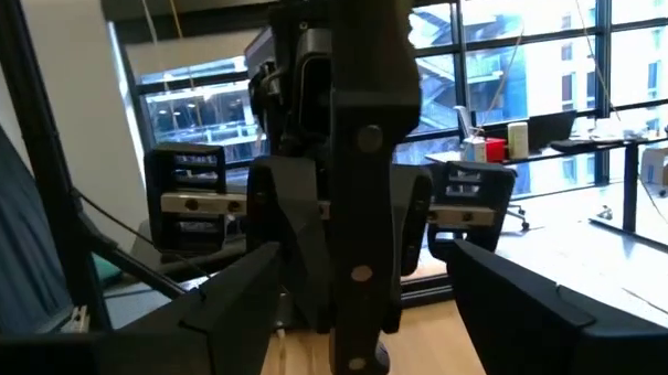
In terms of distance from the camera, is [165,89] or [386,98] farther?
[165,89]

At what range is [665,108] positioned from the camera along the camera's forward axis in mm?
3794

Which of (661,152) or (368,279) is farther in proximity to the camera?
(661,152)

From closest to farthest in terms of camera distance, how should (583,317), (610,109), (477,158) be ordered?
(583,317) < (477,158) < (610,109)

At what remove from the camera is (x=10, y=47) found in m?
0.511

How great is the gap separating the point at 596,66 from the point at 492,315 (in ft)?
15.250

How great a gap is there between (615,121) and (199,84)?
11.404ft

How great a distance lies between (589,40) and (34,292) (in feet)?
17.225

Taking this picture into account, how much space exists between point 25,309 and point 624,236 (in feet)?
14.405

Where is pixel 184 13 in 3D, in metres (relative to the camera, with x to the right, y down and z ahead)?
(-1.366, -1.593, 3.294)

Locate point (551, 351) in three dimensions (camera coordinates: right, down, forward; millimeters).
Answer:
(39, 29, 63)

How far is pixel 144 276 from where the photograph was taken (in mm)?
593

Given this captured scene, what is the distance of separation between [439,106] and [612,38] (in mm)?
1927

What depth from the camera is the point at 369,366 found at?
11.9 centimetres

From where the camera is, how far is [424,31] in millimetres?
3491

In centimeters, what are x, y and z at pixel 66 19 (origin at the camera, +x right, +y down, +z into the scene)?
(-222.7, -140.2, 299.2)

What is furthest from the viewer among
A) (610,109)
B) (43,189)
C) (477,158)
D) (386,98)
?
(610,109)

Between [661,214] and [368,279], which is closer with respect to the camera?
[368,279]

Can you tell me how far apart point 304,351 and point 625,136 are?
278.0 cm

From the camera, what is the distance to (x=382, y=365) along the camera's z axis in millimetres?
120

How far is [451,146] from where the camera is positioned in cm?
366.4

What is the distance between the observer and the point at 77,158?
3121mm

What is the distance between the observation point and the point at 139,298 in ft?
8.416
